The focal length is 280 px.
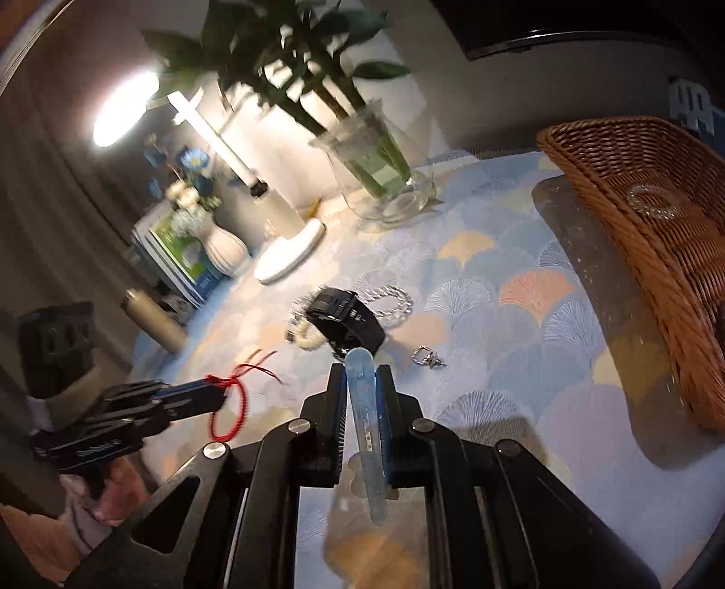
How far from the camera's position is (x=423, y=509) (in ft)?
0.398

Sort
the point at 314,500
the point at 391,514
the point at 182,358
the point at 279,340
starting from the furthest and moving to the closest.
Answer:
the point at 182,358 → the point at 279,340 → the point at 314,500 → the point at 391,514

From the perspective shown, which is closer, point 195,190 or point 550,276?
point 550,276

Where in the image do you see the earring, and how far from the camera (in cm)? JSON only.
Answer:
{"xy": [425, 356], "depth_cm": 19.9}

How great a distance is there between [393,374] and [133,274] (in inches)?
36.90

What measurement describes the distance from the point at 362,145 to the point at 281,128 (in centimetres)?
26.2

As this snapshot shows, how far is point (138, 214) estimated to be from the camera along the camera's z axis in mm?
720

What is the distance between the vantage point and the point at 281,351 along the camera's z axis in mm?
309

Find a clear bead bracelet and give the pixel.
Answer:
[652, 200]

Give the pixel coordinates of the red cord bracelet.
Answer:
(236,408)

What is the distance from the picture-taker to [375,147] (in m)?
0.300

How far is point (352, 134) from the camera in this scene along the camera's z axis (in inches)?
11.11

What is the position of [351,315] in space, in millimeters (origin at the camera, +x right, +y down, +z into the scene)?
(-7, 10, 201)

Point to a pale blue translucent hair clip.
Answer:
(364, 408)

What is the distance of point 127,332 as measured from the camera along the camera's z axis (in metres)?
0.715

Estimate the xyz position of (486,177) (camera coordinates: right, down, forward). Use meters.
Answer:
(0.162, -0.161, 0.309)

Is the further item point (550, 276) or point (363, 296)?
point (363, 296)

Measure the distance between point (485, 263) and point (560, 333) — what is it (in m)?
0.099

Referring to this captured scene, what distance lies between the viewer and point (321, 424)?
0.080 metres

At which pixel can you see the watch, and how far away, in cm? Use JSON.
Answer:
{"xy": [349, 317], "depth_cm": 19.9}

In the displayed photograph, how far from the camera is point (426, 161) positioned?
1.310 ft

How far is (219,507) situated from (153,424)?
0.122m

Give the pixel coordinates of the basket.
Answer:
(634, 218)
